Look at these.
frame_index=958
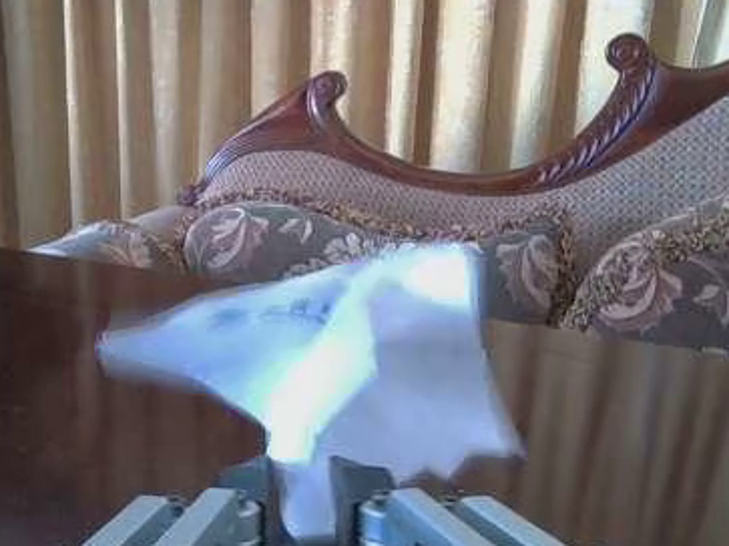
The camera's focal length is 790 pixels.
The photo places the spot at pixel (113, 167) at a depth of 2.45 m.
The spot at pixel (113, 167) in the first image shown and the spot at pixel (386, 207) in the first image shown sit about 1.26 m from each other.
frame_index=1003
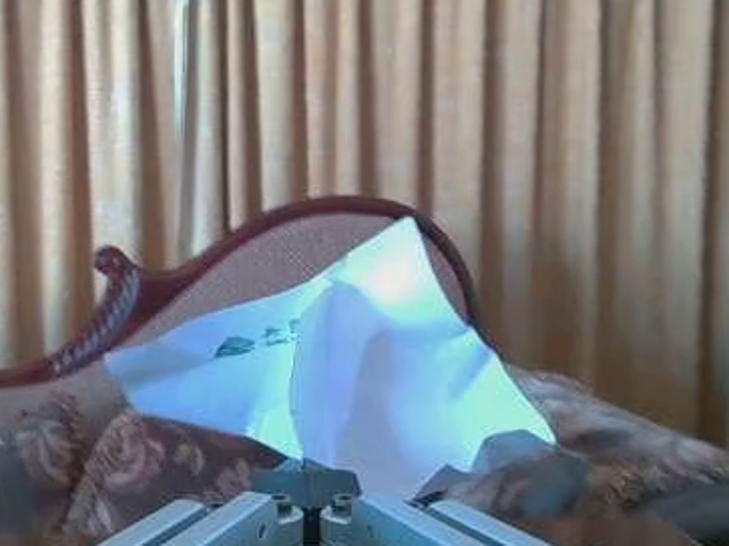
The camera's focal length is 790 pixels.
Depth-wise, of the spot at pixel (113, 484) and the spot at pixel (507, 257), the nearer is the spot at pixel (113, 484).
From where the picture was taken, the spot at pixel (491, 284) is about 2.41 m away.
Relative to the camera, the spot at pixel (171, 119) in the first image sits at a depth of 2.37 m.
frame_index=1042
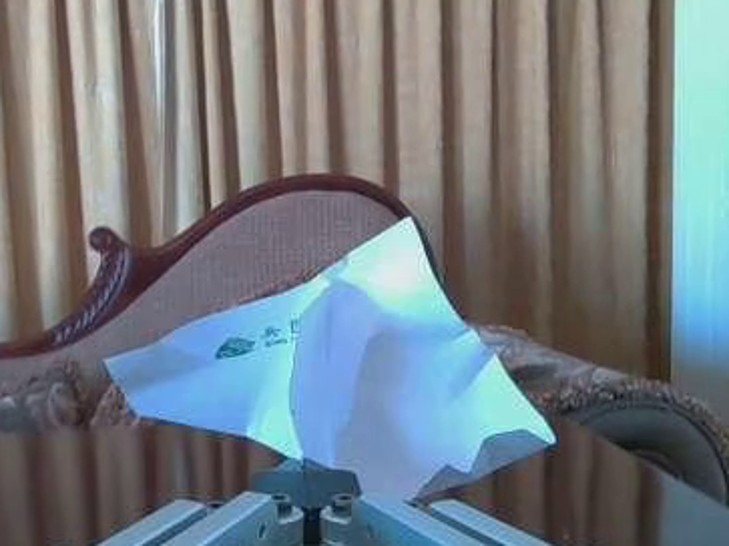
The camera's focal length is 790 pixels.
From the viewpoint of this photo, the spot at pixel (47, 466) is 0.58 m away.
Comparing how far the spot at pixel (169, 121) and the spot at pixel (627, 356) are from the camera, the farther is the spot at pixel (627, 356).
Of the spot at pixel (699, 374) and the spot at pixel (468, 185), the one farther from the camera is the spot at pixel (468, 185).
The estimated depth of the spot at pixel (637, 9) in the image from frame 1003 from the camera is 2.47 m.
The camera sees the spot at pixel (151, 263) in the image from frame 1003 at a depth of 2.15 m.
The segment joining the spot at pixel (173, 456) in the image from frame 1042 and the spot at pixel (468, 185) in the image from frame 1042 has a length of 2.09 m.
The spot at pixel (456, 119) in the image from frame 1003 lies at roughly 2.36 m from the camera.
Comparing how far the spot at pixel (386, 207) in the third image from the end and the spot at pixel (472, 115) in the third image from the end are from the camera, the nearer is the spot at pixel (386, 207) in the third image from the end.
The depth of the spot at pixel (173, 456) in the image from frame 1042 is 0.60 m.
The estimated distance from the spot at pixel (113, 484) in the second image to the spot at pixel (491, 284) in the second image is 1.38 m.
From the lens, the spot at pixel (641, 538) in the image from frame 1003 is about 0.55 m away.
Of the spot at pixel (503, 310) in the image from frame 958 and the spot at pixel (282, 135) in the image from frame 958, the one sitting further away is the spot at pixel (282, 135) in the image from frame 958.
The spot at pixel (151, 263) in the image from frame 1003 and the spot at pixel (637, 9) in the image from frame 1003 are 1.62 m apart.
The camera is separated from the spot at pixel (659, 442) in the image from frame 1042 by 1.16 m.
